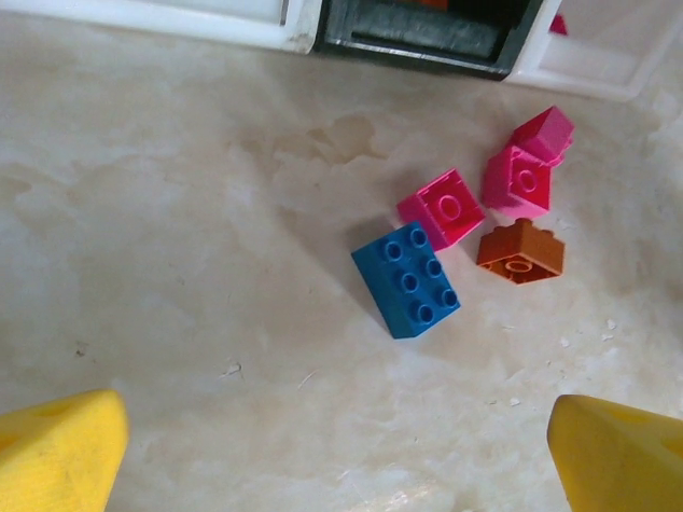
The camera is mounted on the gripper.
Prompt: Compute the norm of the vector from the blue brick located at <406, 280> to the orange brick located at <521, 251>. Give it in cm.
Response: Looks like 6.6 centimetres.

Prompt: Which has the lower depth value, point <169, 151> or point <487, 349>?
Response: Pretty sure it's point <169, 151>.

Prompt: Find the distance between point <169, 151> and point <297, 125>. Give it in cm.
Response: Close to 6.4 centimetres.

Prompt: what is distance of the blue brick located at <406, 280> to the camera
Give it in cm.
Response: 19.6 centimetres.

